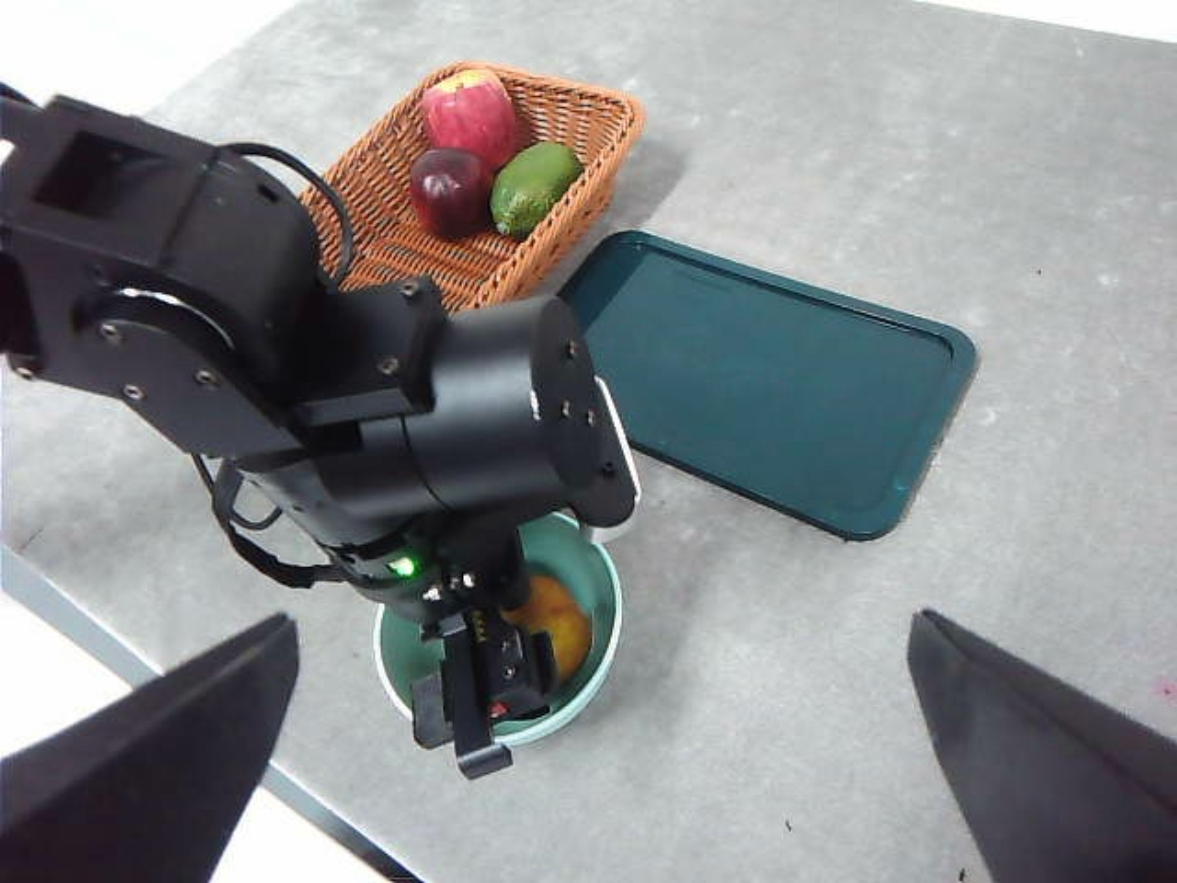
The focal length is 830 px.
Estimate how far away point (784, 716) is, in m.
0.405
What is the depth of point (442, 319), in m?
0.248
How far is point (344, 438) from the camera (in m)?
0.243
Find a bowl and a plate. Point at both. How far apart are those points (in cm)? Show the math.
Bowl: pixel (593, 609), depth ≈ 41.3 cm
Plate: pixel (773, 376), depth ≈ 51.9 cm
Offset in the image plane ≈ 16.7 cm
Depth offset = 51.9 - 41.3 = 10.6 cm
Total distance = sqrt(offset in the image plane^2 + depth offset^2) = sqrt(16.7^2 + 10.6^2) = 19.8 cm
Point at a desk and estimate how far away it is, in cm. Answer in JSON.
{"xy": [1104, 278], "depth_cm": 53.2}
